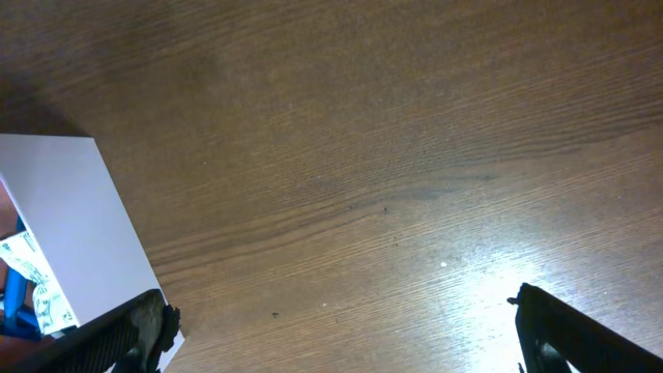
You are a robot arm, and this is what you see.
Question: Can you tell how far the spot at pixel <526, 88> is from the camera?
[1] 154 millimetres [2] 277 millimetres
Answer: 2

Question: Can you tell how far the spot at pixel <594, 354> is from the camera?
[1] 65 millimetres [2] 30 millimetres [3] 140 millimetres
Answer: 1

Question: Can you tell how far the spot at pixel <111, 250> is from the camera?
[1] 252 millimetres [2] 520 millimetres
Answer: 1

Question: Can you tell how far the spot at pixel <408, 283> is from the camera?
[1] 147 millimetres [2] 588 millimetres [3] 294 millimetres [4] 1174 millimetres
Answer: 3

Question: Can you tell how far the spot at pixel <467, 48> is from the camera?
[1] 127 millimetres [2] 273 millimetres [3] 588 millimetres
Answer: 2

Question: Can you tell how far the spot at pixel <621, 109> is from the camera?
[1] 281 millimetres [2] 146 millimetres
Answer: 1

